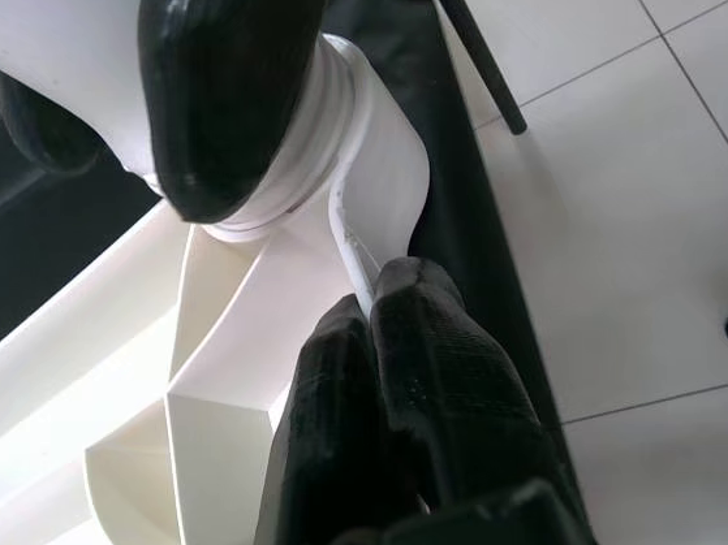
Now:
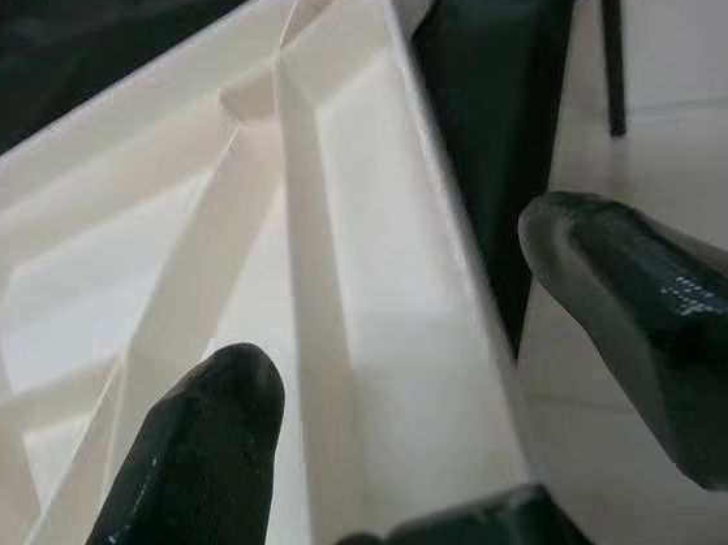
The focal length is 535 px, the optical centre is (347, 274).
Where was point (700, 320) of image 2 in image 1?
on the gripper
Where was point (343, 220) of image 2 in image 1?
out of view
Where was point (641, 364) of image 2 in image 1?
on the gripper
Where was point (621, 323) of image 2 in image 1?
on the gripper
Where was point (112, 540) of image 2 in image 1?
on the gripper
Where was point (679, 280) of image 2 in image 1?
on the gripper
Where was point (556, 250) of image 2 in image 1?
on the gripper
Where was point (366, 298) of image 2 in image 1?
out of view
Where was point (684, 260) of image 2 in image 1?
on the gripper
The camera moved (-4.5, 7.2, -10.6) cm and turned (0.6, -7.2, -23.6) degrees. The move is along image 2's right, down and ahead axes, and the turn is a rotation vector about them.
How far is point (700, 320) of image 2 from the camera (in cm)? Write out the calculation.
In image 1: it moves with the camera, so can't triangulate
Estimated depth ≈ 5.8 cm
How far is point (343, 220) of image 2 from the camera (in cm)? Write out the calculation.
In image 1: out of view, so can't triangulate
Estimated depth ≈ 16.2 cm
